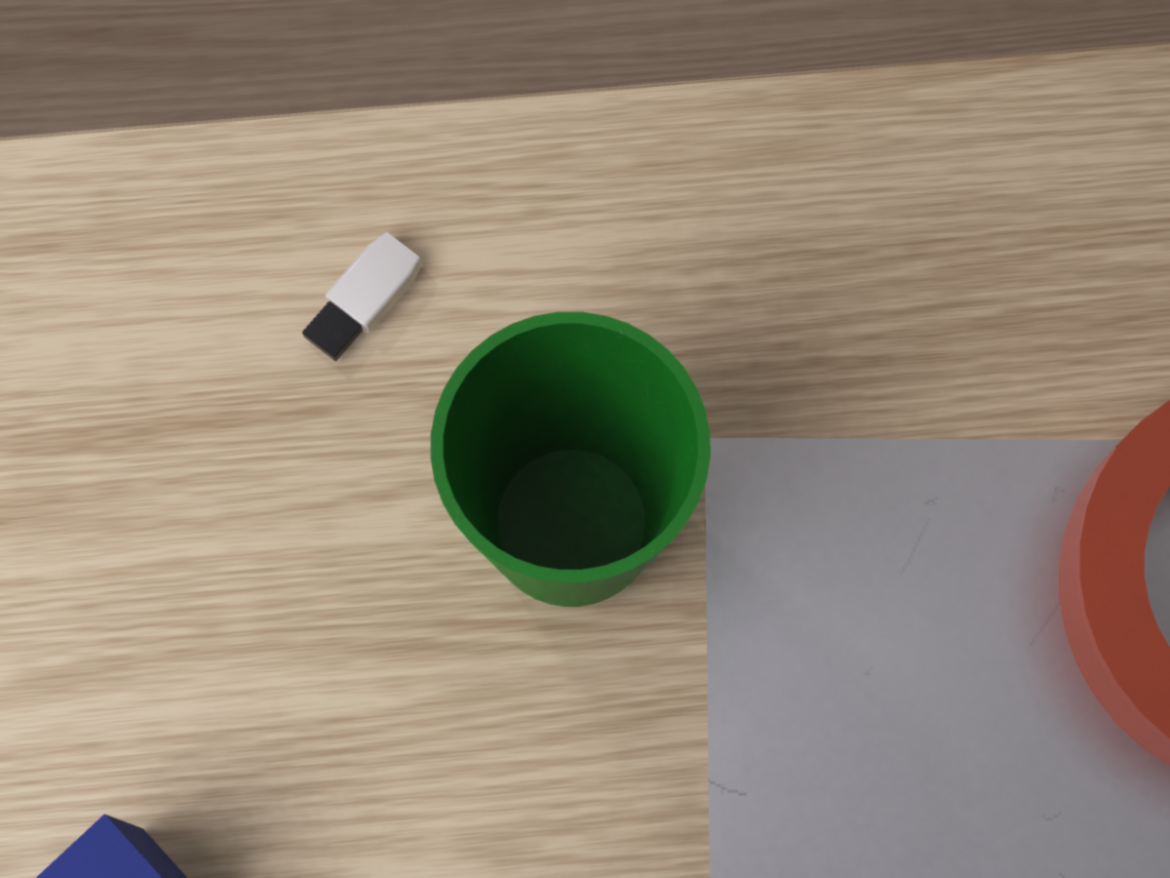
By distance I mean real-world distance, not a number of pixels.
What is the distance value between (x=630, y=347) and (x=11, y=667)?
0.194 m

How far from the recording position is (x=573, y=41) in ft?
5.016

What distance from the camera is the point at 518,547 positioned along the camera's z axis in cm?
55.4

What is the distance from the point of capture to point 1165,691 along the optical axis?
0.524 meters

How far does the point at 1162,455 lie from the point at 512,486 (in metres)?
0.174

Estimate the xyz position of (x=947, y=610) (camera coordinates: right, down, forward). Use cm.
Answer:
(9.8, 4.6, 55.4)

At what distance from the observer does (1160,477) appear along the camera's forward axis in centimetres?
53.9

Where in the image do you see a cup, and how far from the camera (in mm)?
[570,453], 561 mm

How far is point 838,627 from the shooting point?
0.552m

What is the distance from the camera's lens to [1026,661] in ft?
1.805

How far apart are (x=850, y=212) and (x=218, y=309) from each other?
0.597 ft

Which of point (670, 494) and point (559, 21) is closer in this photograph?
point (670, 494)

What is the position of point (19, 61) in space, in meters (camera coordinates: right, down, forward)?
(-0.422, -0.281, 1.523)

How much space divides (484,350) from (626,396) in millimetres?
48

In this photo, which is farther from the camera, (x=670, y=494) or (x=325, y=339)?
(x=325, y=339)

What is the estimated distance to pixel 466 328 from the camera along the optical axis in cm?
57.5

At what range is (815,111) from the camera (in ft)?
1.944

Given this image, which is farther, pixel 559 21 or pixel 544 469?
pixel 559 21
